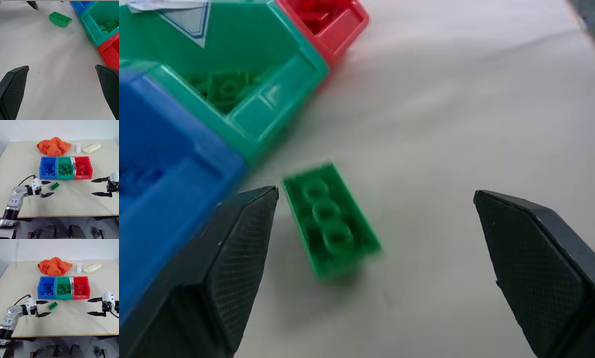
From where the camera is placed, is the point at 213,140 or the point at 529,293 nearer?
the point at 529,293

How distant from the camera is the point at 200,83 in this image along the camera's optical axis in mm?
244

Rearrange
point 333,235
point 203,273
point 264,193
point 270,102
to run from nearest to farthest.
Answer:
point 203,273, point 264,193, point 333,235, point 270,102

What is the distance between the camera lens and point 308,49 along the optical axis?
0.231 metres

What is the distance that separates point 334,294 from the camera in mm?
138

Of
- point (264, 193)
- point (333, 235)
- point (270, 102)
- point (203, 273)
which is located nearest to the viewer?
point (203, 273)

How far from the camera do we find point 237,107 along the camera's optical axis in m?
0.182

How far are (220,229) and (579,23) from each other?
0.445 m

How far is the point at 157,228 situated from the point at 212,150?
4.9 centimetres

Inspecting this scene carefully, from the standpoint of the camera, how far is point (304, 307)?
13.4 centimetres

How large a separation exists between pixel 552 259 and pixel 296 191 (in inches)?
4.88

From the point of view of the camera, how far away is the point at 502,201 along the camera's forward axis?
87mm

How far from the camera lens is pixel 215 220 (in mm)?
70

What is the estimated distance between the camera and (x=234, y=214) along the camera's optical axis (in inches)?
2.83

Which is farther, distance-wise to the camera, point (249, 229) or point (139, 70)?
point (139, 70)

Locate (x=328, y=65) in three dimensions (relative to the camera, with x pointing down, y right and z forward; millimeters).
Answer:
(-96, -23, 244)

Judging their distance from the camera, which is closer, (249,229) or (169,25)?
(249,229)

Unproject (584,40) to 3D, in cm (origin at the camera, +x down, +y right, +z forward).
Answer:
(-14.8, 24.2, 30.6)

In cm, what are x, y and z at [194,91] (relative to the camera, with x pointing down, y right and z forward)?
(-5.1, -9.3, 16.8)

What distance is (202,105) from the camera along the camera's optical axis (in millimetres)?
166

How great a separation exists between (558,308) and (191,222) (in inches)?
5.63

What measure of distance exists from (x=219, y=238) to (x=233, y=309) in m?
0.017
